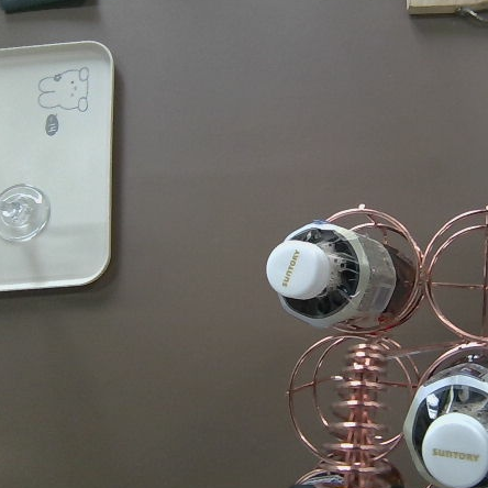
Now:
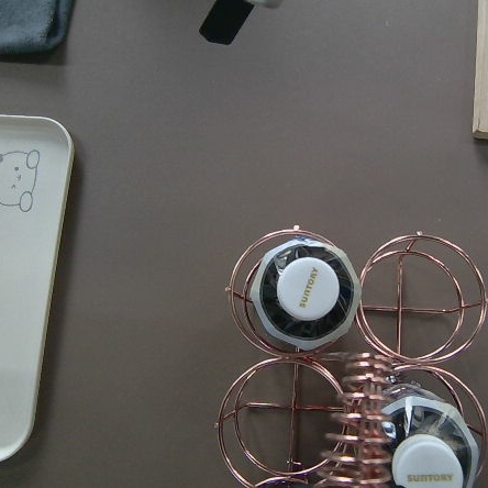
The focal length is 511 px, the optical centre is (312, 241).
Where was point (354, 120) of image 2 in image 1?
[318, 14]
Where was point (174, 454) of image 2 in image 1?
[216, 263]
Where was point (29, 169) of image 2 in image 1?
[82, 81]
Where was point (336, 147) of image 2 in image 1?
[307, 35]
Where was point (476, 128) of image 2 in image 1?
[409, 4]
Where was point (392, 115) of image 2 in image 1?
[346, 7]
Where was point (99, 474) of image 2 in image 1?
[163, 284]
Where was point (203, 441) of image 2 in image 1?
[237, 251]
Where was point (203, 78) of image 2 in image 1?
[201, 0]
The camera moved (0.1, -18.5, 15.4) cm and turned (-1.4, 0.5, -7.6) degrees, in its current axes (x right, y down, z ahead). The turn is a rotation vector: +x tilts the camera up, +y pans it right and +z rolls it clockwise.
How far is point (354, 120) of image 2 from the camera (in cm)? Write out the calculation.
Match in image 1: (318, 14)
Lens distortion: small
Corrected for the turn = (318, 14) rotated by (1.4, -0.5, 7.6) degrees = (345, 2)
Disparity in y = 2 - 120 = -118 px
Pixels from centre = 2 - 241 = -239 px
Depth = (focal length · move down - pixels from centre · move ahead) / disparity = (511 · (-18.5) - (-239) · 15.4) / (-118) = (-9453.5 - (-3680.6)) / (-118) = -5772.9 / (-118) = 48.9 cm
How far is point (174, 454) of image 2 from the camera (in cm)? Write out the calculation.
Match in image 1: (216, 263)
Lens distortion: small
Corrected for the turn = (216, 263) rotated by (1.4, -0.5, 7.6) degrees = (210, 237)
Disparity in y = 237 - 454 = -217 px
Pixels from centre = 237 - 241 = -4 px
Depth = (focal length · move down - pixels from centre · move ahead) / disparity = (511 · (-18.5) - (-4) · 15.4) / (-217) = (-9453.5 - (-61.6)) / (-217) = -9391.9 / (-217) = 43.3 cm
